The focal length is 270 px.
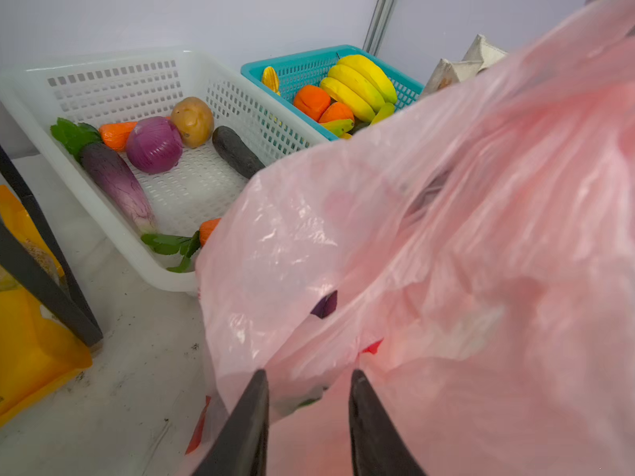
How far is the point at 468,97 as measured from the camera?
0.226 ft

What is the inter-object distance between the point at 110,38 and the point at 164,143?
0.166m

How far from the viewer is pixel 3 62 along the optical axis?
0.305 metres

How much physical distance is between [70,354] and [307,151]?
23.7 centimetres

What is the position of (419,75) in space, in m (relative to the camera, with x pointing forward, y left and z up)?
(0.647, -0.246, 0.367)

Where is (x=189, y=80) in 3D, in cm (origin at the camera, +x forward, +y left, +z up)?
(43.2, 21.0, 24.1)

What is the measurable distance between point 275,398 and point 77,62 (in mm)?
444

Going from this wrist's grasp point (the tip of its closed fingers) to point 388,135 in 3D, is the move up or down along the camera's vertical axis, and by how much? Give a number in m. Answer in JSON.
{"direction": "up", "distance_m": 0.079}

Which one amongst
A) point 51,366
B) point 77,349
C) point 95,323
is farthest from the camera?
point 95,323

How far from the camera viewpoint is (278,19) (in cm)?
49.4

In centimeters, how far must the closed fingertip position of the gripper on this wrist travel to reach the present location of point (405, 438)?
5.8

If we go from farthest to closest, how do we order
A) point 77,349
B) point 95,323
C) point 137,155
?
point 137,155, point 95,323, point 77,349

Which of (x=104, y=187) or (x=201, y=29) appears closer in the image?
(x=104, y=187)

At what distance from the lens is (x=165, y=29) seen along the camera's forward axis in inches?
15.36

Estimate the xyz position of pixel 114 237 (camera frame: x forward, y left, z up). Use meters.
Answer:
(0.205, 0.158, 0.001)

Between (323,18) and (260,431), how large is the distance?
0.680 meters

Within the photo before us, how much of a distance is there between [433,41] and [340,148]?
684mm

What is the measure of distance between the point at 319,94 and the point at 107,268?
438mm

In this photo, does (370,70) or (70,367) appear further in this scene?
(370,70)

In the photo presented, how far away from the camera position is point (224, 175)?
1.340 ft

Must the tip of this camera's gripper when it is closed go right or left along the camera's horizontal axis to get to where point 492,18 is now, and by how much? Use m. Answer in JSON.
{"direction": "right", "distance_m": 0.340}

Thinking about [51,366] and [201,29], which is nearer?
[51,366]

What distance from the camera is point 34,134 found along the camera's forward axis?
240 millimetres

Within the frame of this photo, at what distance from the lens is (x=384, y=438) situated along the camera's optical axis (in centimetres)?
6.6

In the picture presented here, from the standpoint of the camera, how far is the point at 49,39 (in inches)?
12.55

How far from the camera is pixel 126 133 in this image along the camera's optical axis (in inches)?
14.45

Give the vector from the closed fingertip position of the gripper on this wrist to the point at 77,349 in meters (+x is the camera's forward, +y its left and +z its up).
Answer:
(0.118, 0.190, -0.034)
